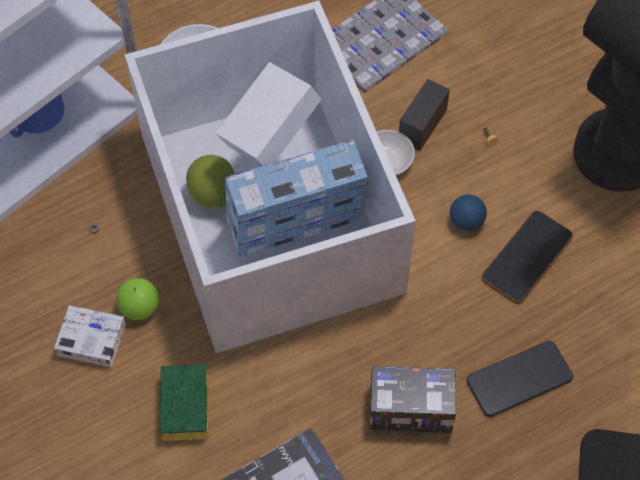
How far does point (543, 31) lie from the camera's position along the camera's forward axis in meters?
2.309

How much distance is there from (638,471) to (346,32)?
859 mm

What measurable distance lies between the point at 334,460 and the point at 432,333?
245 millimetres

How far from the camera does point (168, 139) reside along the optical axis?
7.240ft

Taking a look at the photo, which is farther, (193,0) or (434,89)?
(193,0)

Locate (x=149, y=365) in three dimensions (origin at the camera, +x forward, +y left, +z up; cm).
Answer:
(202.2, 24.9, -18.3)

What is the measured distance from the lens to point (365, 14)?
2.314 meters

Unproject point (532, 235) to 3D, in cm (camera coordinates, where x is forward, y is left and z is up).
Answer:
(211.3, -32.4, 0.7)

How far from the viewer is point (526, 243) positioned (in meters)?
2.107

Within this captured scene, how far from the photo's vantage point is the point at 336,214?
207.1 centimetres

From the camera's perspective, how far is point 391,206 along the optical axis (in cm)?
194.8

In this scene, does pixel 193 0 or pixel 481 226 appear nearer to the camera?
pixel 481 226

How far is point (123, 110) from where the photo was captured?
221.7 cm

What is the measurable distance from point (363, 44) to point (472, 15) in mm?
197

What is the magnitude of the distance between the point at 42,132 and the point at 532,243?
78.9cm

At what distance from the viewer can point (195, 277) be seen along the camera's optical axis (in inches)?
77.28

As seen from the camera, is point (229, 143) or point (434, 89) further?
point (434, 89)
